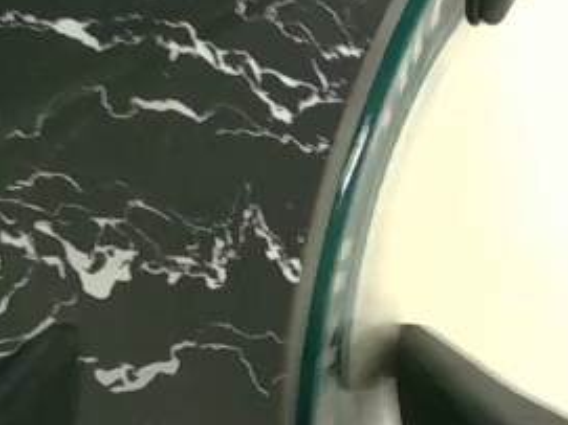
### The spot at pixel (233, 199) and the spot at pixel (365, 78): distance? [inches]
15in.

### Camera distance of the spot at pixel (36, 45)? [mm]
399mm.

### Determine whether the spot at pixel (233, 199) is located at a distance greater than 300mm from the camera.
Yes.

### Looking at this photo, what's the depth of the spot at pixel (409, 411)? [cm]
12cm.

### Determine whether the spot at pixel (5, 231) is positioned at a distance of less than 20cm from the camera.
No.

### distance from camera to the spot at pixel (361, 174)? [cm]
11cm.

